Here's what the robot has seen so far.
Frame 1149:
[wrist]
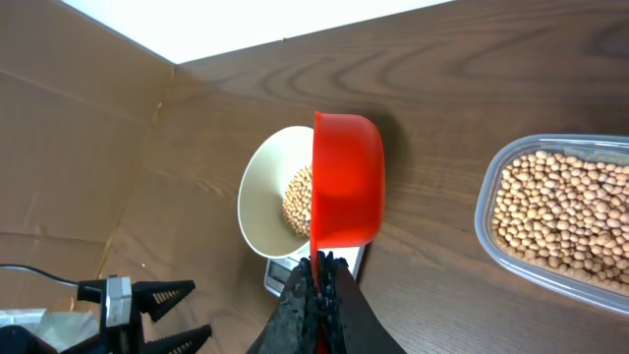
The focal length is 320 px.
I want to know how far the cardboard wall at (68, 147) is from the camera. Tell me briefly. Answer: Roughly 87.3 centimetres.
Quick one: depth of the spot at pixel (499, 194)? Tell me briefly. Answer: Looks like 27.8 centimetres.
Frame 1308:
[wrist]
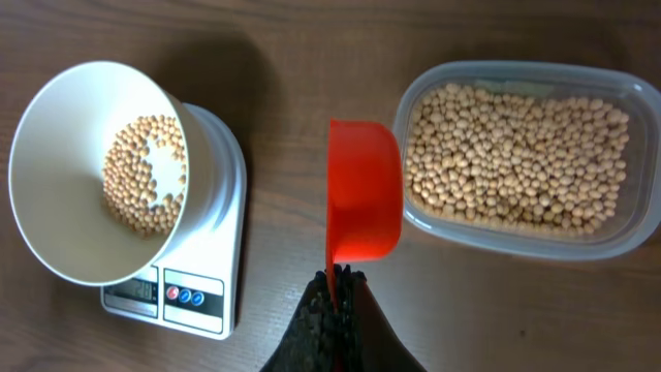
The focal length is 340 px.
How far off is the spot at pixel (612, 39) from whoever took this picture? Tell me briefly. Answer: The camera is 26.3 centimetres from the spot at pixel (612, 39).
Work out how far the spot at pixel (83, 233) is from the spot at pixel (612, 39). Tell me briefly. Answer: ~47.0 centimetres
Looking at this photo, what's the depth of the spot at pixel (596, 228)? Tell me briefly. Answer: 21.5 centimetres from the camera.
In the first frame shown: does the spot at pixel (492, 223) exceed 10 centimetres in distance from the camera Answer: yep
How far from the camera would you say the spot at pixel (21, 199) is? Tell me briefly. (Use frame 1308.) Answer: The depth is 26.9 centimetres.
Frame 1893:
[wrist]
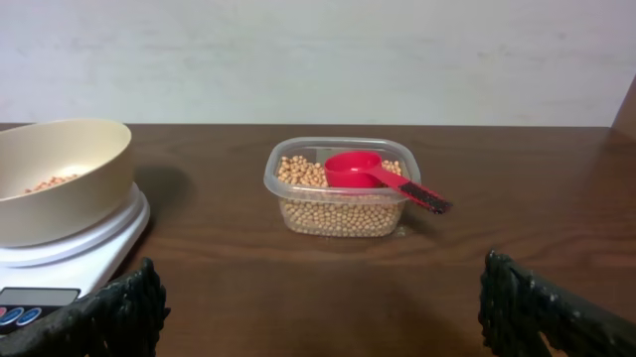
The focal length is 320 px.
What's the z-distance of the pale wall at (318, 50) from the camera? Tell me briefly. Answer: Roughly 55.1 centimetres from the viewpoint.
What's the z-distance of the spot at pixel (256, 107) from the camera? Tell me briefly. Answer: Roughly 60.5 centimetres.
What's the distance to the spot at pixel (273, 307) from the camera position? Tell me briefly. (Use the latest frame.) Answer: 27.9 centimetres.
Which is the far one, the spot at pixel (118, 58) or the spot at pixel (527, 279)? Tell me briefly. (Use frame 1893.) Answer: The spot at pixel (118, 58), I'd say.
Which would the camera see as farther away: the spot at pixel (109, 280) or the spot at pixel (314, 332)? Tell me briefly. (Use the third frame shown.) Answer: That's the spot at pixel (109, 280).
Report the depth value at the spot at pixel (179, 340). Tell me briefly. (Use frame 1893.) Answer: The camera is 25.6 centimetres from the spot at pixel (179, 340).
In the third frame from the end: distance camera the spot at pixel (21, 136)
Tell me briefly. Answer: Looks like 80.6 centimetres.
